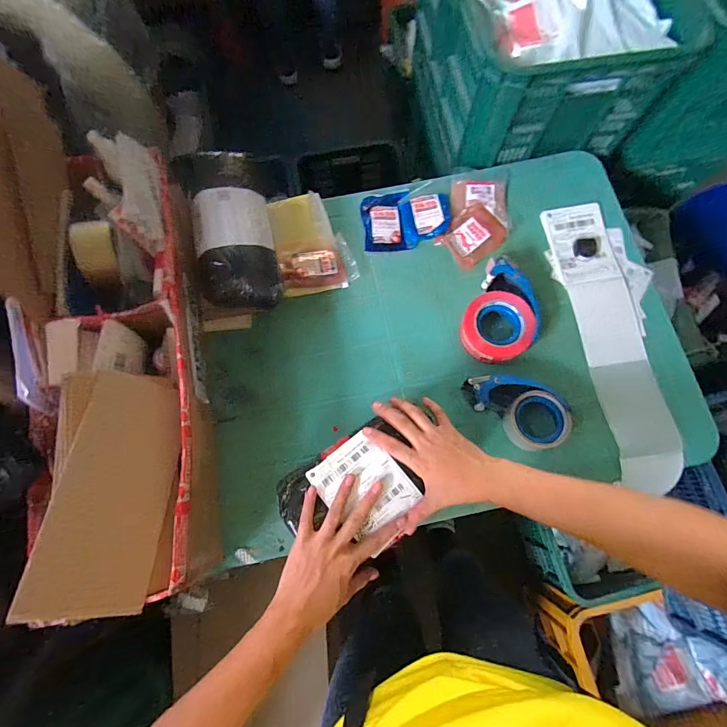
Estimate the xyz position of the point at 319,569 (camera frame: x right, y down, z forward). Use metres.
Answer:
(-0.050, 0.232, 0.421)

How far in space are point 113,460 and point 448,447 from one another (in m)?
0.393

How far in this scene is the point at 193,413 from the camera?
0.485 m

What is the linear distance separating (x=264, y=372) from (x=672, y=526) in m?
0.544

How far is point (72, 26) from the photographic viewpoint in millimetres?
804

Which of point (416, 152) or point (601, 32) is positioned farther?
point (416, 152)

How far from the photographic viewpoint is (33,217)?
465 mm

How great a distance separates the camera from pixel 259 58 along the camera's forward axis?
1.422 meters

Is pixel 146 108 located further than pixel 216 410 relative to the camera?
Yes

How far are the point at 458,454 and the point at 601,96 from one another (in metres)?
0.651

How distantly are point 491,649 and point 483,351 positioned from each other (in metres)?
0.402

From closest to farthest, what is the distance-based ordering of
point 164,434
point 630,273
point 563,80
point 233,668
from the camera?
point 233,668 < point 164,434 < point 563,80 < point 630,273

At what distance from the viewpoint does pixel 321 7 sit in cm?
142.0

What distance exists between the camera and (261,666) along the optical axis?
360 mm

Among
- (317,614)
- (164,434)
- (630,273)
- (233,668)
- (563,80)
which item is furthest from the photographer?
(630,273)

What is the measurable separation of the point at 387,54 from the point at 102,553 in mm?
1607

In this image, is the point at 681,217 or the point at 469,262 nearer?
the point at 469,262

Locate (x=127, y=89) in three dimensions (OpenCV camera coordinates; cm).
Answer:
(-56.5, -65.4, 89.5)

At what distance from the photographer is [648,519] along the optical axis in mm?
315

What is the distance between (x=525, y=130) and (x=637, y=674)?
129.4cm

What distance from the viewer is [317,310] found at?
0.670 m

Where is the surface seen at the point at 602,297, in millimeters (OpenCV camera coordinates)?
(417, -114, 652)

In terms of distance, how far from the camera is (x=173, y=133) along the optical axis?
4.253 feet
